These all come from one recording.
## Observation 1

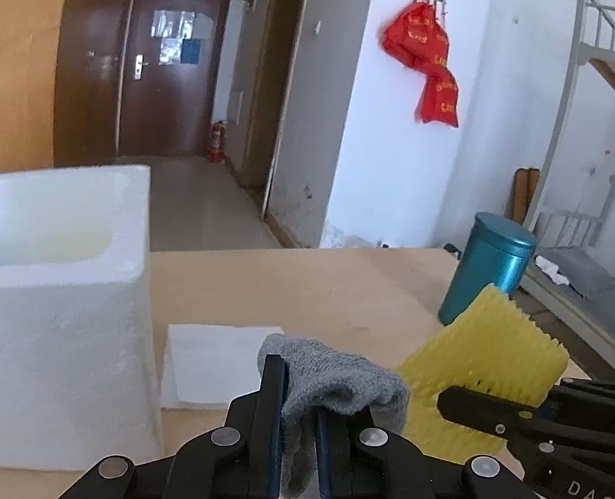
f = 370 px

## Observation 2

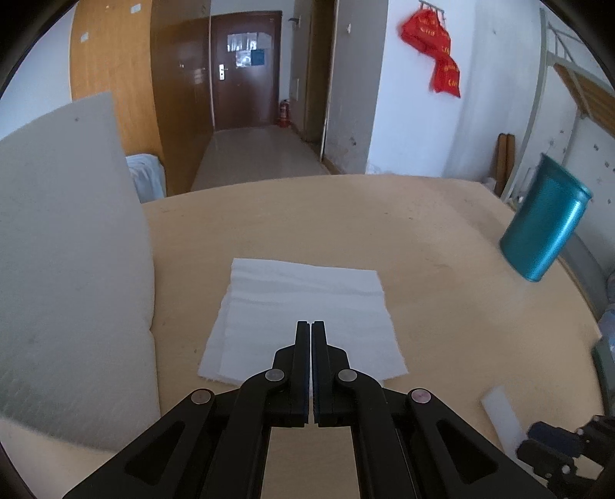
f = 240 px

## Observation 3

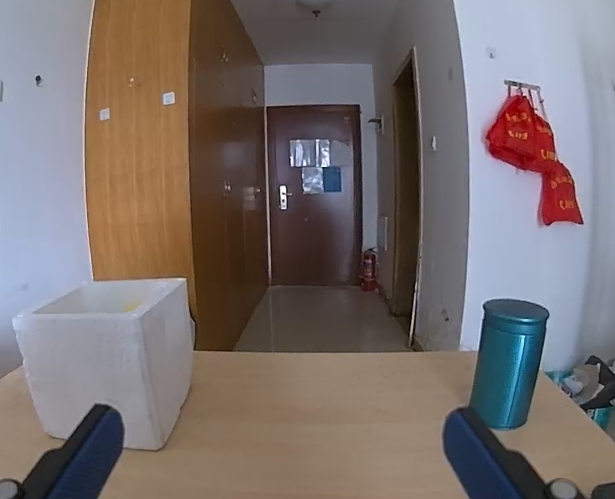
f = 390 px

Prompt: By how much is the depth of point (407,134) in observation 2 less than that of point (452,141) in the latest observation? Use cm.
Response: 48.2 centimetres.

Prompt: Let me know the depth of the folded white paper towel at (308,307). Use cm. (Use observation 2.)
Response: 17.1 centimetres.

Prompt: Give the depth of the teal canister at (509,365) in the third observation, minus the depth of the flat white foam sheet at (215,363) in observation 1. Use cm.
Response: 7.6 centimetres.

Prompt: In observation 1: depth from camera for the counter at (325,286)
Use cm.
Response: 47.5 centimetres.

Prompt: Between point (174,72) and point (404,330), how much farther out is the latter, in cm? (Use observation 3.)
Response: 122.6 centimetres.

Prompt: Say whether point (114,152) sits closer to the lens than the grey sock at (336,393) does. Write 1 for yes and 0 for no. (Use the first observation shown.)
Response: 0

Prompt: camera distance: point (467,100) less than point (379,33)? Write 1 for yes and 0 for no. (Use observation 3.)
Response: 1

